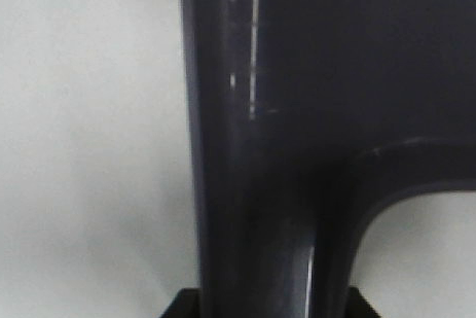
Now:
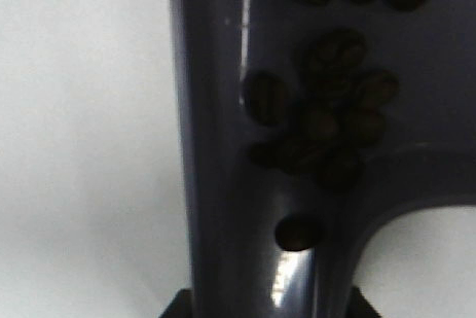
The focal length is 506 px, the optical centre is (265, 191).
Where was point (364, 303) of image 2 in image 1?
on the gripper
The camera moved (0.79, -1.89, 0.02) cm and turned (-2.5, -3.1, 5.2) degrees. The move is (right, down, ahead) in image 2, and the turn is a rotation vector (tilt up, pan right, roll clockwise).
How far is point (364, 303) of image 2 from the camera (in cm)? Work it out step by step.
Same point in image 1: it moves with the camera, so can't triangulate
Depth by eye ≈ 10.7 cm
